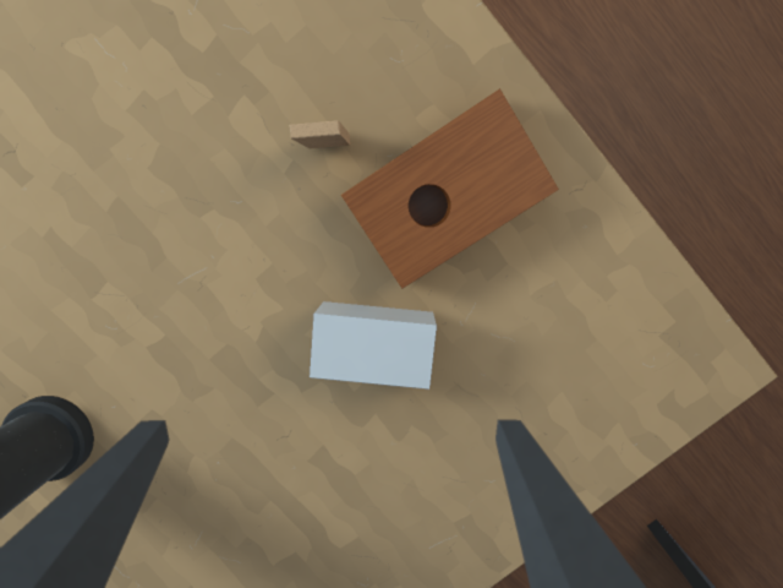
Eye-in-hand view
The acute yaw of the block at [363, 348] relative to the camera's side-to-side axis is 5°.
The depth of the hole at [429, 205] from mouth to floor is 3.5 centimeters.
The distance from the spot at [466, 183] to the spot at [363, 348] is 17.6 centimeters.
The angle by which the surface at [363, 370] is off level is 0°.
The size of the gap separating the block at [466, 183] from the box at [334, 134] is 3.7 centimeters.
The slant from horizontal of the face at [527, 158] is 0°.
